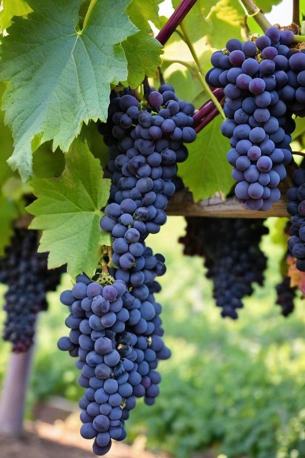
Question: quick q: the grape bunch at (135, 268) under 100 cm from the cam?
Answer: yes

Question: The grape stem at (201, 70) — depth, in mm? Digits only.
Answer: 737

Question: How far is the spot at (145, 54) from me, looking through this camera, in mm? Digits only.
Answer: 683

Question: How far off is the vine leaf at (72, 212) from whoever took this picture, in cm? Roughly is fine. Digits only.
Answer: 72

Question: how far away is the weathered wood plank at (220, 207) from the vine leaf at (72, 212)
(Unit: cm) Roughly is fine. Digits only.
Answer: 15

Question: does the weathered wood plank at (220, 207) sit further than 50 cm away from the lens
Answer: yes

